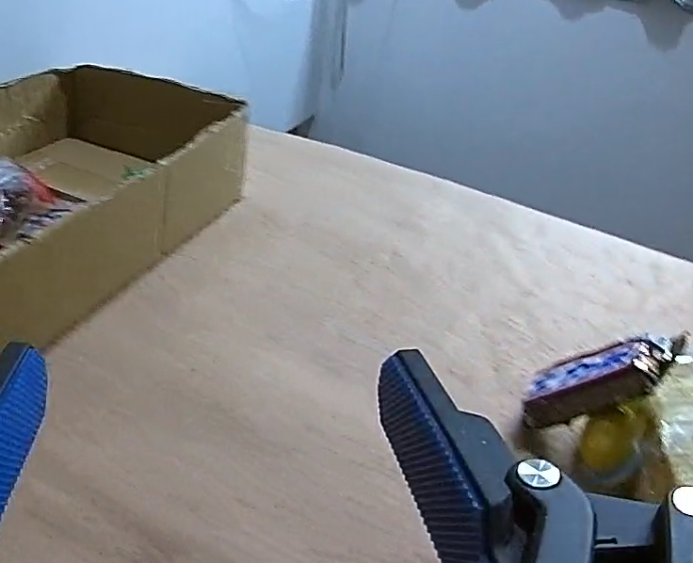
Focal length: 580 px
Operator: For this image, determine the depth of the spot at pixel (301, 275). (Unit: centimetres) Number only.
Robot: 31.0
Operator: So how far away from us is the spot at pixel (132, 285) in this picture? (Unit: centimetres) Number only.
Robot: 27.7
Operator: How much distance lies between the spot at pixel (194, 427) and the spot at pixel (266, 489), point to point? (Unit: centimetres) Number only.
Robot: 3.9
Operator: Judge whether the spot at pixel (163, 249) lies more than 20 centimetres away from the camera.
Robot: Yes
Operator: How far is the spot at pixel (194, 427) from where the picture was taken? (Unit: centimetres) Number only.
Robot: 21.4
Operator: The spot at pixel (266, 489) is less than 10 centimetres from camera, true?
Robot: No
